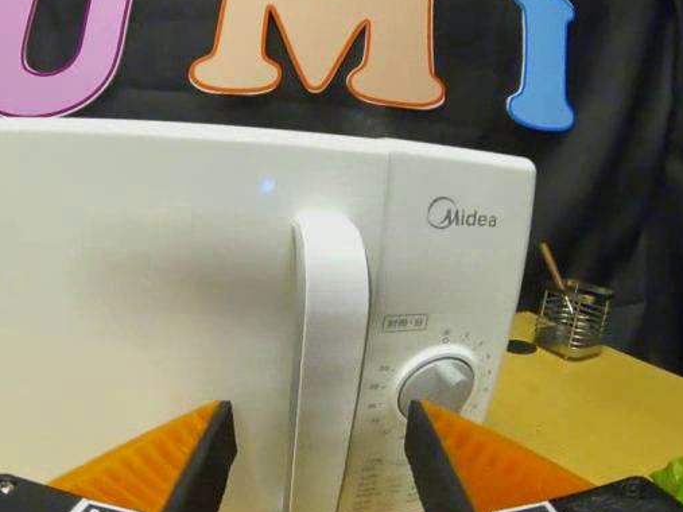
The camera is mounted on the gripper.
Give me the range from the camera to the wooden worktop @ (644, 419).
Answer: 32.9 centimetres, roughly.
i need the depth for the spot at pixel (127, 307)
Answer: Approximately 13.9 centimetres.
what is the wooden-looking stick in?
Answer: the metal wire basket
Tell me the distance from the viewpoint to the control dial @ (438, 383).
Answer: Roughly 17.3 centimetres.
depth from camera for the spot at pixel (543, 112)
Answer: That's 58.1 centimetres.
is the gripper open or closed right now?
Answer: open
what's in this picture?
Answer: A white Midea microwave seen past two orange and black gripper fingers, with a wire basket on a yellow surface to the right and big colourful letters on a black curtain behind.
